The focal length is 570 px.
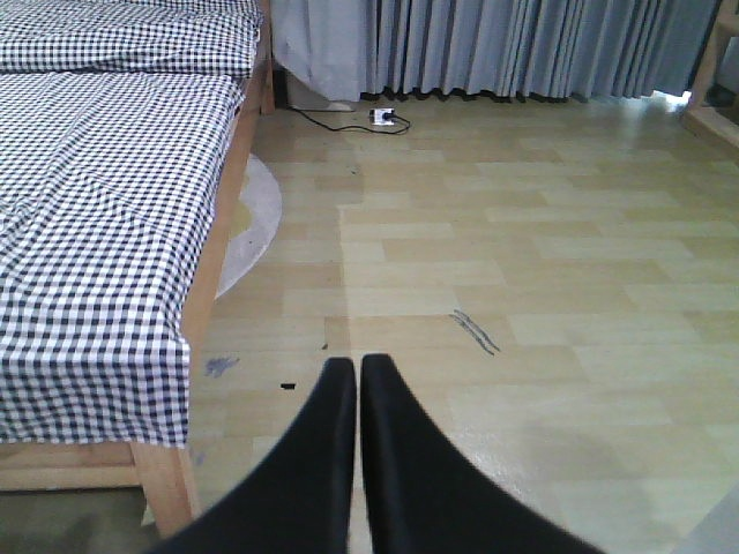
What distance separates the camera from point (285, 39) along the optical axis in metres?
2.59

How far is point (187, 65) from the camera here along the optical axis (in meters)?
1.62

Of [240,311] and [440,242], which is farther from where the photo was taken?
[440,242]

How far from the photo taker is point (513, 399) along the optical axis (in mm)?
1328

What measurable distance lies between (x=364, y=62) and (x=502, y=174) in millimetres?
973

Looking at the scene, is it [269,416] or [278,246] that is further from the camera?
[278,246]

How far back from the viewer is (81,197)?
1.02 metres

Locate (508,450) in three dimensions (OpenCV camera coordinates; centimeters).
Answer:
(31.9, 41.9, 121.2)

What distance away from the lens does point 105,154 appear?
3.851ft

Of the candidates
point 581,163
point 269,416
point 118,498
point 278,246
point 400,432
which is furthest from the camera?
point 581,163

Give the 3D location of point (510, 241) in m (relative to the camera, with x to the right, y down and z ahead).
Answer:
(0.507, -0.034, 1.891)

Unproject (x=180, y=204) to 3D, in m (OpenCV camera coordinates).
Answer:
(-0.316, -0.085, 1.028)

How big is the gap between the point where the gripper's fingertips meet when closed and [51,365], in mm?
758

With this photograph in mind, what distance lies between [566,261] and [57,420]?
148.8 centimetres

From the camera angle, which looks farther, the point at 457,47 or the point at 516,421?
the point at 457,47

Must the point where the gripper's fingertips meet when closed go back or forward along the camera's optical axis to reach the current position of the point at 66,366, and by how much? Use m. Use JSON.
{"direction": "forward", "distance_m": 0.635}

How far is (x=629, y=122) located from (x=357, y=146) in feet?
4.55

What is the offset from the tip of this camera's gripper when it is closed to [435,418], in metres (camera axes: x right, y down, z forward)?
(0.174, 0.339, 1.152)

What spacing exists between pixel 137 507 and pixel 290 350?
1.599 feet

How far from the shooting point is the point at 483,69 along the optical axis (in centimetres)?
293.8

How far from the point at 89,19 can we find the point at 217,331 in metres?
1.04

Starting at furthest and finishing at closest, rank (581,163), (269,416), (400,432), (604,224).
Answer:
(581,163), (604,224), (269,416), (400,432)

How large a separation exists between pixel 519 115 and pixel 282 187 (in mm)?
1369

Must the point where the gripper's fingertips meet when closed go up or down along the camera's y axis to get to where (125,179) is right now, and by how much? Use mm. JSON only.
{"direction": "up", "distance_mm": 168}

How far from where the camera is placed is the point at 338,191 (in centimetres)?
214.2

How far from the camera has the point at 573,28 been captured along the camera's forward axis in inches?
110.37

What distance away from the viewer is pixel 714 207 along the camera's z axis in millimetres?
2139
